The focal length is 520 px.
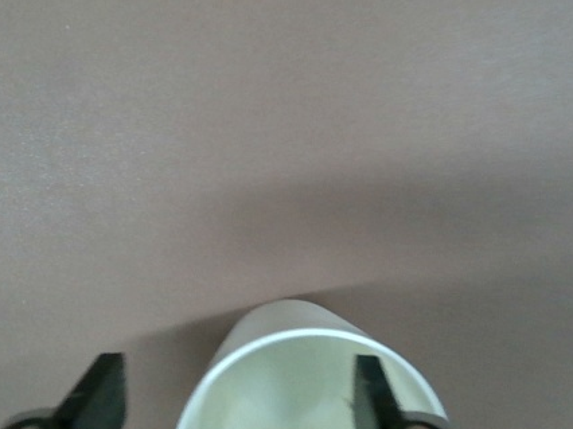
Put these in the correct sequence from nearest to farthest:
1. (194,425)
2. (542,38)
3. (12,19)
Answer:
(194,425), (12,19), (542,38)

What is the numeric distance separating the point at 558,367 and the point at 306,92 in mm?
165

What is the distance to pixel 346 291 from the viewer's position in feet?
0.738

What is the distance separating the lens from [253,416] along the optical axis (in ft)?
0.714

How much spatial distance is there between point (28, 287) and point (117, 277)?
0.120 feet

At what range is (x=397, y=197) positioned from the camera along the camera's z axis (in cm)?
22.5

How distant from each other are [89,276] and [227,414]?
8.0 cm

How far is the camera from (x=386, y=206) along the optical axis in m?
0.224

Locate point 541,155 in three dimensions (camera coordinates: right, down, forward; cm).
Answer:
(11.1, -2.6, 23.0)

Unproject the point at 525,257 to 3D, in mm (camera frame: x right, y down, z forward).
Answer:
(105, 19, 231)

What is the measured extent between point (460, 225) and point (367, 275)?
0.151 feet

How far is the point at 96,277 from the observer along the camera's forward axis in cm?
21.5

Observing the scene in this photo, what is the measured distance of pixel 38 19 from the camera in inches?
8.14

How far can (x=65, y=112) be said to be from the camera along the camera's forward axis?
21.0 centimetres

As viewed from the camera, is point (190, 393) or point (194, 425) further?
point (190, 393)

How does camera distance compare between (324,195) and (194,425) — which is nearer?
(194,425)

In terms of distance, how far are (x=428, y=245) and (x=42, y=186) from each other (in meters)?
0.164

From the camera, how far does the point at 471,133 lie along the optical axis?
22.6 centimetres

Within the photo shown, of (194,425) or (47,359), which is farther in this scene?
(47,359)

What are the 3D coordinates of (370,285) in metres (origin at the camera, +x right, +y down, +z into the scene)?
(0.036, 0.030, 0.226)

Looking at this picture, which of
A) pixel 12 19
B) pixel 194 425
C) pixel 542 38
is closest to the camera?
pixel 194 425

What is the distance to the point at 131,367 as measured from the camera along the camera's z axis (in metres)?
0.218

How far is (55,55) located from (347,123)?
4.88 inches
